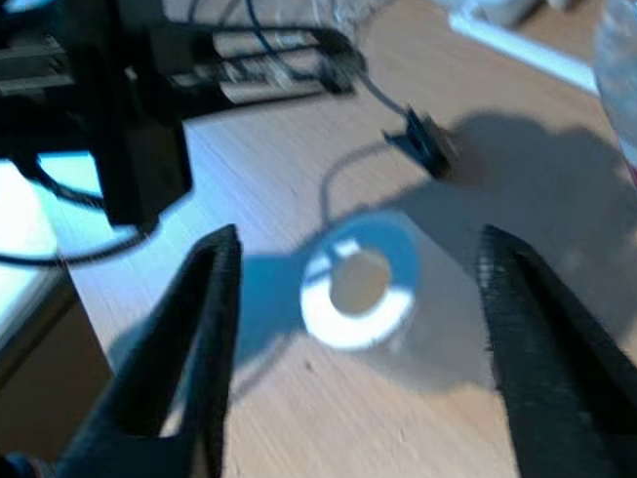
lens-to-point (453, 222) distance:
43.0 cm
lens-to-point (116, 2) distance:
22.7 cm
lens-to-point (302, 15) distance:
62.6 cm
lens-to-point (351, 176) distance:
50.3 cm
